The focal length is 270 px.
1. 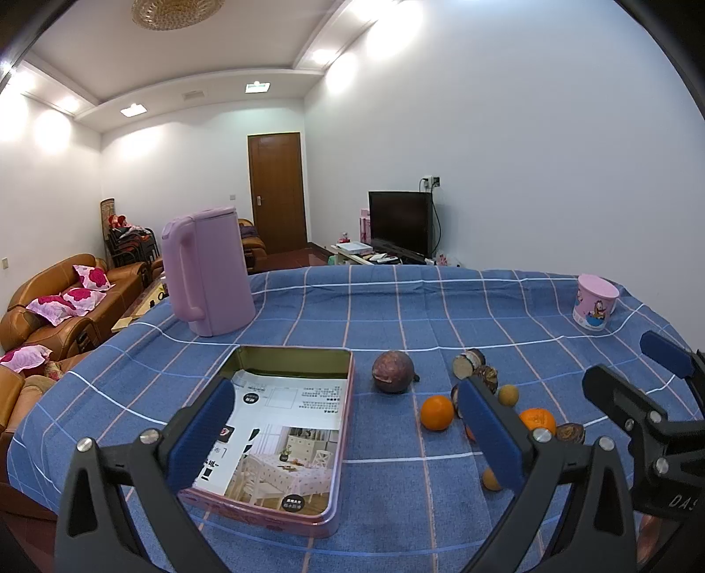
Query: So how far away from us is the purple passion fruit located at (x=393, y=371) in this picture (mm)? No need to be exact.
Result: 279 mm
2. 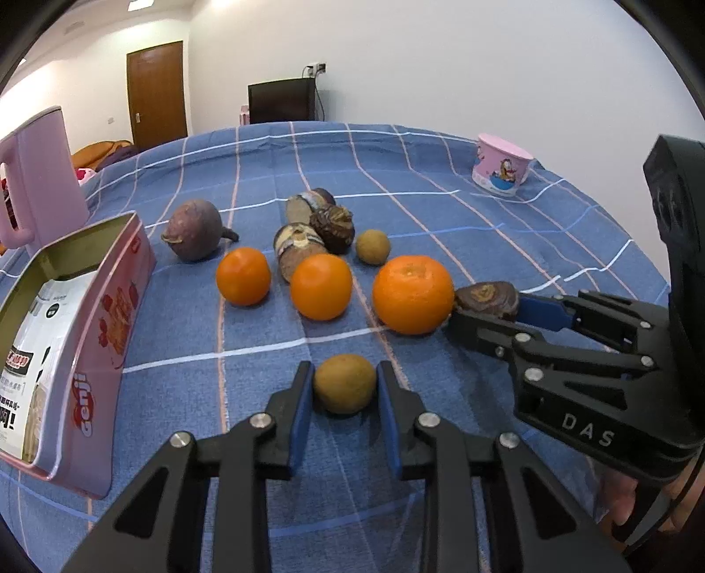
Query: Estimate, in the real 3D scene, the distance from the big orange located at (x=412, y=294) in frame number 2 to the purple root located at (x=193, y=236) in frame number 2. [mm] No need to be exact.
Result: 152 mm
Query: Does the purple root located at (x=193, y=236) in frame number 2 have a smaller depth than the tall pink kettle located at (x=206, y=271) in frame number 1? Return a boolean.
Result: true
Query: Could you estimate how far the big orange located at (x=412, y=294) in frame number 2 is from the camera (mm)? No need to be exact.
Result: 131 mm
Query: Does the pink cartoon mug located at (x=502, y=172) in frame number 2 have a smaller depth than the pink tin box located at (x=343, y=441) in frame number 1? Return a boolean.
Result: false
